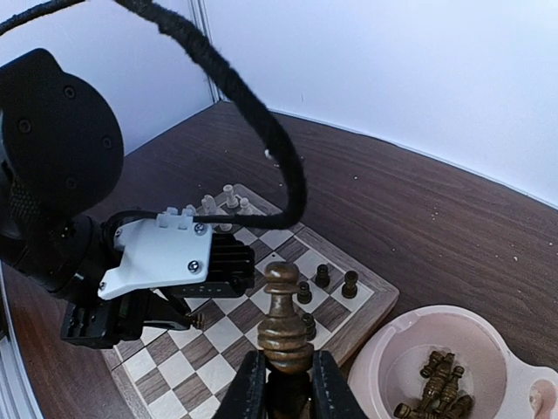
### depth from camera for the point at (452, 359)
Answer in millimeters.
227 mm

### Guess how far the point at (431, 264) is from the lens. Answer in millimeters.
332 mm

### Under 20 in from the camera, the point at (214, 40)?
no

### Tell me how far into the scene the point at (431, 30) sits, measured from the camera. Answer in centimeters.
38.8 cm

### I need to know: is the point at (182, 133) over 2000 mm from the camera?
no

